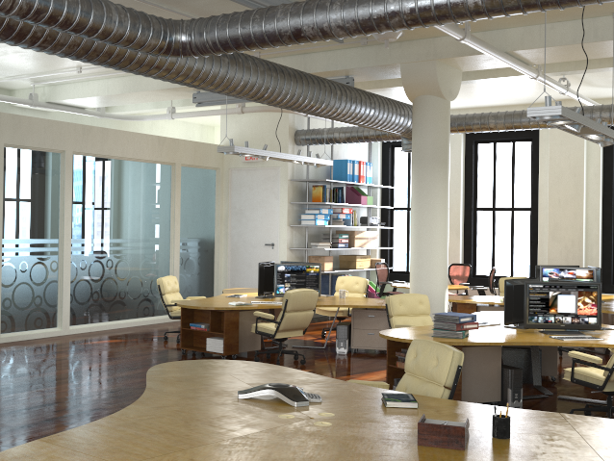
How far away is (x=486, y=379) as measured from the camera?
29.9 feet

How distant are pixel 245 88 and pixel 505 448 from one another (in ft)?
20.0

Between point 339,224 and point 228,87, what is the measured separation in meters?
8.44

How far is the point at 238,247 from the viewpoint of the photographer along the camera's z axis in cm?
1736

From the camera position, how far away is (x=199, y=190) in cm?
1694

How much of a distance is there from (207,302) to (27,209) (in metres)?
3.37

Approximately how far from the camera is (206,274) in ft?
56.4

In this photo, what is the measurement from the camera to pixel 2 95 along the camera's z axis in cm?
1467

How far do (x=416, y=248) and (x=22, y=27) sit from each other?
278 inches

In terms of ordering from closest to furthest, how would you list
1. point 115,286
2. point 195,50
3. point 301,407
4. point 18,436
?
point 301,407
point 18,436
point 195,50
point 115,286

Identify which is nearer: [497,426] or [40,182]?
[497,426]

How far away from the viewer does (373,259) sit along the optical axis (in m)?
19.0

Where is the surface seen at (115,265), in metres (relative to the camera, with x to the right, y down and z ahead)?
(-3.37, 0.62, 14.80)

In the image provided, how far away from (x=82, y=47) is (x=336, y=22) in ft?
7.44

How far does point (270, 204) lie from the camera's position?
1699 centimetres

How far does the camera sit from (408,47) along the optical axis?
12092mm

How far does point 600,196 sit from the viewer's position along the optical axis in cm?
1763

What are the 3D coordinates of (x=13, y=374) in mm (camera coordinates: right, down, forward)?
(-3502, 1738, 9880)

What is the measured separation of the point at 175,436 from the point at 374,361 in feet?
26.0

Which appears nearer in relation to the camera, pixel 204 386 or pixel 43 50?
pixel 204 386

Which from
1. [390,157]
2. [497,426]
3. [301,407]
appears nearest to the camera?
[497,426]

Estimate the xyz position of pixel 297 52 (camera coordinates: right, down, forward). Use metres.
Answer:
(-0.15, -2.65, 12.78)

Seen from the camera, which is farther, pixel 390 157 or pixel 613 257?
pixel 390 157
